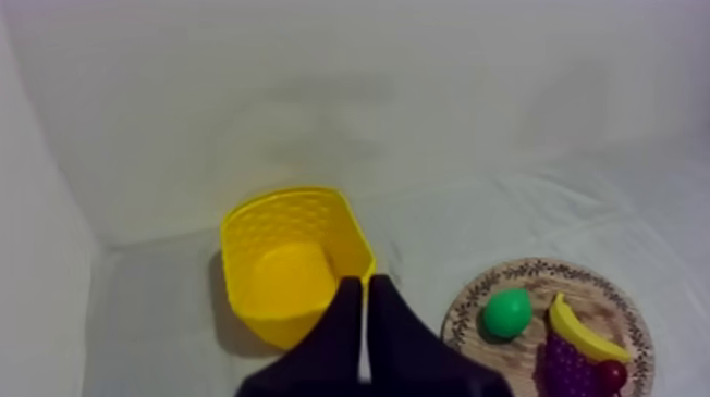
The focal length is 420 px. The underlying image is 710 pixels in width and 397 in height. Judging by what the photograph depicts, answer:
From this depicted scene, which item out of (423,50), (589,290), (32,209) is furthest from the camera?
(423,50)

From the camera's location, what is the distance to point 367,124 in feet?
2.326

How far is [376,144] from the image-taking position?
2.417 ft

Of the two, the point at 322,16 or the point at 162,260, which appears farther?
the point at 162,260

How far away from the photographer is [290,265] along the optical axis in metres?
0.672

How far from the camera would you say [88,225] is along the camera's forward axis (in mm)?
673

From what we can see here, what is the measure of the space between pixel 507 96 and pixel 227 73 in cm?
50.3

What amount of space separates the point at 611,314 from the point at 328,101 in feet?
1.854

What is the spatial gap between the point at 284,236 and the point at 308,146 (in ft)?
0.515

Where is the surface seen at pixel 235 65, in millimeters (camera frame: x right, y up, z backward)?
(-180, 201, -598)

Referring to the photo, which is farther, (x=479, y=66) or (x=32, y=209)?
(x=479, y=66)

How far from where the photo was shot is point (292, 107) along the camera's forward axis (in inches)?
26.01

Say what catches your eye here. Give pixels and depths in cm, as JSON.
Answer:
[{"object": "yellow basket", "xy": [273, 263], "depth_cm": 67.6}]

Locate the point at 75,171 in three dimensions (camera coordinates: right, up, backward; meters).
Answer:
(-0.483, 0.049, -0.612)

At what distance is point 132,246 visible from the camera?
2.368 ft

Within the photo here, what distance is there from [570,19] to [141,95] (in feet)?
2.526

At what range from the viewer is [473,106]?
0.739 meters

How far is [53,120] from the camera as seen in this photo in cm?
55.1
